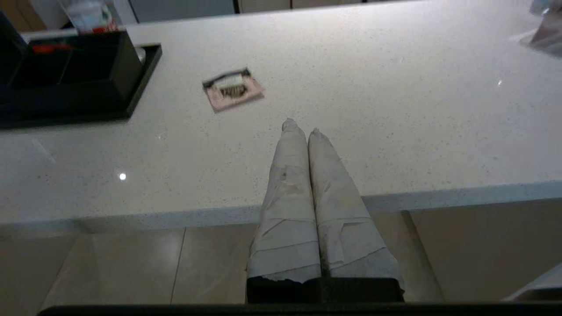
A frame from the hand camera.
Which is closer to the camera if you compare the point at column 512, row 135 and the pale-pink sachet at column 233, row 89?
The point at column 512, row 135.
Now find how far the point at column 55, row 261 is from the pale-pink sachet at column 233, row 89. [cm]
129.7 centimeters.
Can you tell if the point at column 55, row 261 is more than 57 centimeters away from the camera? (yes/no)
Yes.
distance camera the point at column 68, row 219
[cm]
33.9 centimeters.
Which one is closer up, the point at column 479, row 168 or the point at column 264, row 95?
The point at column 479, row 168.
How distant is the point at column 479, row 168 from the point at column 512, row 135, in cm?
8.8 centimeters.
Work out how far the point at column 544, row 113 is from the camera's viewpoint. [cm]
41.0 centimeters.
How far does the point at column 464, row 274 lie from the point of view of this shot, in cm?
85.1 centimeters.
